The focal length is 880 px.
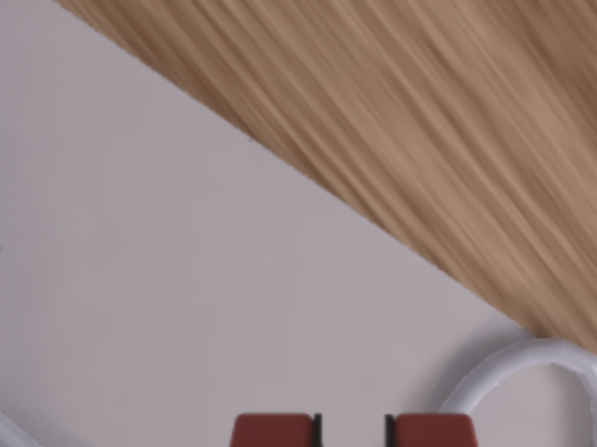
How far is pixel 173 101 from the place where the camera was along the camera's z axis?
0.185 metres

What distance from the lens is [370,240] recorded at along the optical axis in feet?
0.627

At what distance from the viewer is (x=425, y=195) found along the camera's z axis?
7.40 inches

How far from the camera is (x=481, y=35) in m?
0.176

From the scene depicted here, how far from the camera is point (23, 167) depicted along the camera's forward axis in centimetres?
19.3

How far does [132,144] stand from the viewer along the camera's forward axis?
18.9 cm
